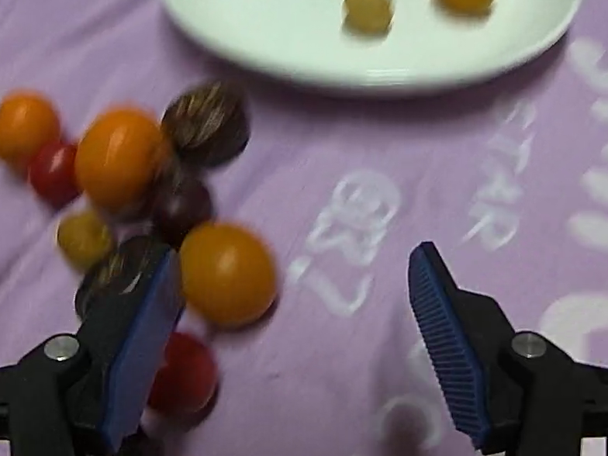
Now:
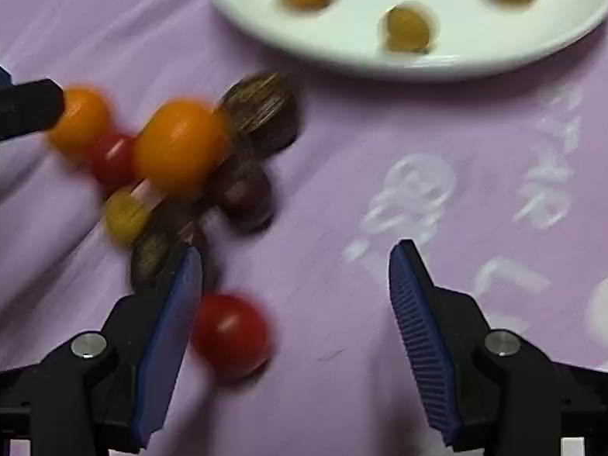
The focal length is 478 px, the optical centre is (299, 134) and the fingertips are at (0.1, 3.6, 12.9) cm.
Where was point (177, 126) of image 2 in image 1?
[116, 138]
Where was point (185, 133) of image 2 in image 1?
[123, 145]
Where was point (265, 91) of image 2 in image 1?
[210, 102]
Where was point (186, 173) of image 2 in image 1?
[122, 187]
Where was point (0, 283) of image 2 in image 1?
out of view
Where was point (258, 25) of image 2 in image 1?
[206, 34]
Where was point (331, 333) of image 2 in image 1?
[277, 351]
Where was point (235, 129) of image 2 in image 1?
[176, 142]
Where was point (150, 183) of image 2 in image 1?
[88, 195]
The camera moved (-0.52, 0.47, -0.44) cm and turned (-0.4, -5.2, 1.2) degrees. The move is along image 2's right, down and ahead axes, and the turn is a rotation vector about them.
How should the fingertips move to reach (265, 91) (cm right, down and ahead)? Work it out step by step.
In image 1: (210, 102)
Lens distortion: too large to triangulate
Depth by eye ≈ 21.3 cm
Right of the camera = (x − centre x) × depth / focal length = (265 − 299) × 21.3 / 478 = -1.5 cm
Down from the camera = (y − centre y) × depth / focal length = (91 − 134) × 21.3 / 478 = -1.9 cm
Offset = (right, down, depth) − fingertips = (-1.5, -1.9, 21.3) − (0.1, 3.6, 12.9) = (-1.6, -5.5, 8.4) cm
Would the fingertips close on that exact spot? no
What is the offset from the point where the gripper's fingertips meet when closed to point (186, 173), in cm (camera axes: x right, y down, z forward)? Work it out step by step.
In image 1: (122, 187)
Lens distortion: too large to triangulate
Depth by eye ≈ 18.1 cm
Right of the camera = (x − centre x) × depth / focal length = (186 − 299) × 18.1 / 478 = -4.3 cm
Down from the camera = (y − centre y) × depth / focal length = (173 − 134) × 18.1 / 478 = 1.5 cm
Offset = (right, down, depth) − fingertips = (-4.3, 1.5, 18.1) − (0.1, 3.6, 12.9) = (-4.4, -2.1, 5.2) cm
Would the fingertips close on that exact spot? no
